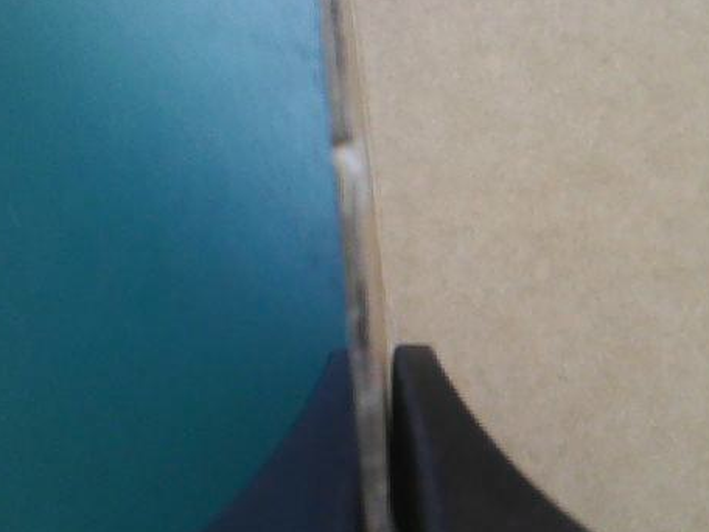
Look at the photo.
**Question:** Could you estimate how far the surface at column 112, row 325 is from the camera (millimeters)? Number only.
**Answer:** 278

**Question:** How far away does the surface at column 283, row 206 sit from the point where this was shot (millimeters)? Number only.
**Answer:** 274

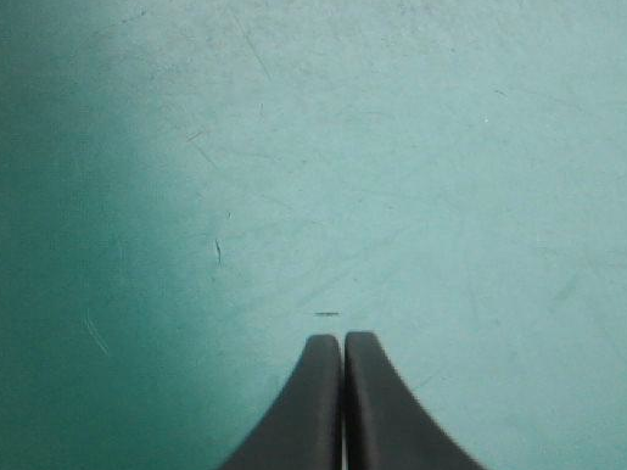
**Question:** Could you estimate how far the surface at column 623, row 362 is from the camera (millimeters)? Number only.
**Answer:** 234

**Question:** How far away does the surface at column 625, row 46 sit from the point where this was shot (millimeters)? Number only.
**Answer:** 289

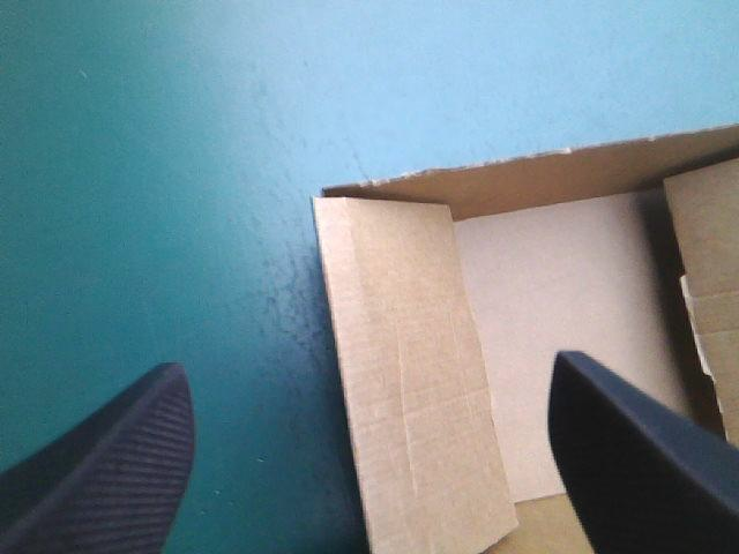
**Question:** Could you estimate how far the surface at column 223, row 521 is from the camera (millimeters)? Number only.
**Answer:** 328

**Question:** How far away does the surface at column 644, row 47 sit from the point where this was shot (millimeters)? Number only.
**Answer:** 393

